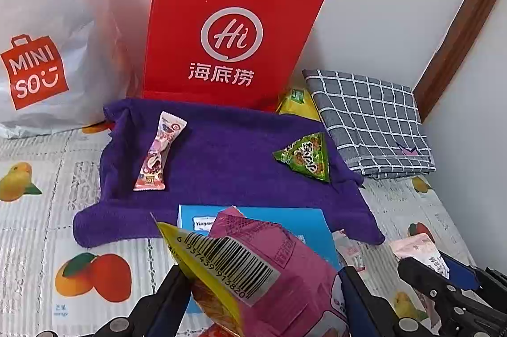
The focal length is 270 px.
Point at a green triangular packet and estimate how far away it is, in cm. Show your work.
Position in the image: (306, 156)
Opposite edges: (285, 165), (328, 157)
Size in the image = sqrt((328 - 285)^2 + (165 - 157)^2) = 44 px
Actual size: about 6.4 cm
Depth = focal length * actual size / size in the image = 270 * 6.4 / 44 = 39.3 cm
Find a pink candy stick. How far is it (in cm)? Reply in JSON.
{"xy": [159, 151], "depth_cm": 31.8}
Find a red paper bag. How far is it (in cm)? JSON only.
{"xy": [232, 25], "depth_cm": 30.4}
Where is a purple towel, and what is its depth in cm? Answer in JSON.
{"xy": [232, 158], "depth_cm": 38.8}
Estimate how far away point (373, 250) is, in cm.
36.7
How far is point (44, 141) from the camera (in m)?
0.295
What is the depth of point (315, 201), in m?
0.386
